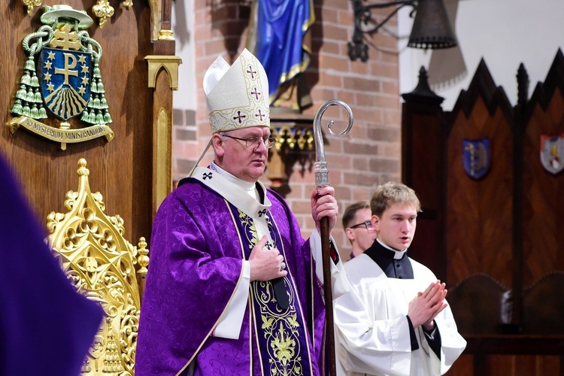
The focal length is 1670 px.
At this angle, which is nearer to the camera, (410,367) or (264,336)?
(264,336)

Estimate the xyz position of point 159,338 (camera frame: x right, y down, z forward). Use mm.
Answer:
(-444, 542, 6027)

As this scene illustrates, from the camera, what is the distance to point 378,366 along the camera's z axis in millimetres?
7918

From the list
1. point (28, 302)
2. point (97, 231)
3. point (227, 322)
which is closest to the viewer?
point (28, 302)

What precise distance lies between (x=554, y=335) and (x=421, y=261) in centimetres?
155

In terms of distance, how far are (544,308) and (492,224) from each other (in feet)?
3.13

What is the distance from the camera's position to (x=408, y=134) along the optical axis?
14.0 metres

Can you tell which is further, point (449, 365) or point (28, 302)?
point (449, 365)

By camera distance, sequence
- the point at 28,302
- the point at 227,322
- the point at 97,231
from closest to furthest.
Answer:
1. the point at 28,302
2. the point at 227,322
3. the point at 97,231

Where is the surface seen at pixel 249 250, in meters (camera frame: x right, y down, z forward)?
(-0.13, 0.24, 6.48)

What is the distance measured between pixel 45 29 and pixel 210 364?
6.90ft

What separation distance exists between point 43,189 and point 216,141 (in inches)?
42.1

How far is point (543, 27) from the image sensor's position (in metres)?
14.4

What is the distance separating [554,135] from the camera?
1404 cm

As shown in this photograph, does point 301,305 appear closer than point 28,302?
No

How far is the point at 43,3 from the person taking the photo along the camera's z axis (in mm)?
7485

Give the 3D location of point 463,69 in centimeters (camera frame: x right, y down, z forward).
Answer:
(163, -106, 1496)

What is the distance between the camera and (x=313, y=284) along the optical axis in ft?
21.9

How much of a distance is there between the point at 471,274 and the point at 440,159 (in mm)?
1046

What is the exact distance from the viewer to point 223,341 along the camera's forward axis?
6.13 meters

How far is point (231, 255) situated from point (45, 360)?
12.6ft

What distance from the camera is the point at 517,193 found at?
14.4 m

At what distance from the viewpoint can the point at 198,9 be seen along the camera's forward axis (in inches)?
521
